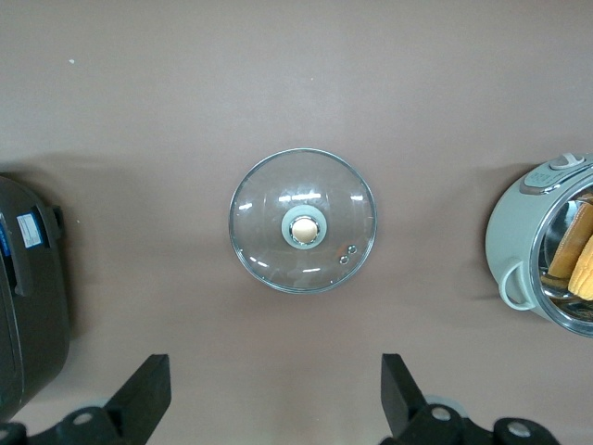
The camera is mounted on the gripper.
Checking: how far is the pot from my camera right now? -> Approximately 0.490 metres.
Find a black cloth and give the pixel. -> Black cloth not found.
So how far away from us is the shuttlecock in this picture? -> No shuttlecock in view.
